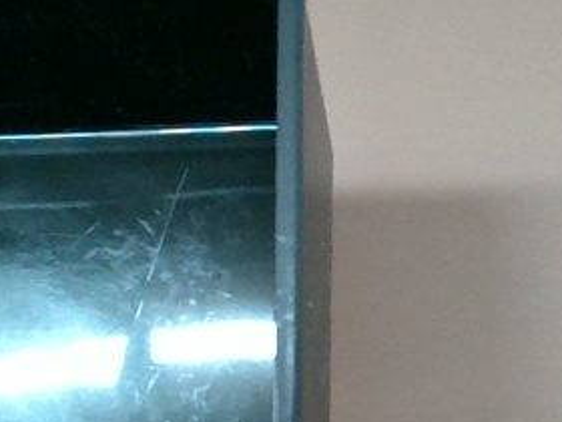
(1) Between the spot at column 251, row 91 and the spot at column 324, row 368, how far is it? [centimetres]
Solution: Somewhere around 7.9 centimeters.
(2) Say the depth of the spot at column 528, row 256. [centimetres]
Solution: Maybe 29.2 centimeters.
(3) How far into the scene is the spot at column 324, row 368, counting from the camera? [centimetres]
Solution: Roughly 16.8 centimeters from the viewpoint.
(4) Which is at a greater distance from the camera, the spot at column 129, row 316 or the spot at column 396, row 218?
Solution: The spot at column 396, row 218 lies farther out.
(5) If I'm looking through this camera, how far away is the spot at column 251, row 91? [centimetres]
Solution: The depth is 20.9 centimeters.
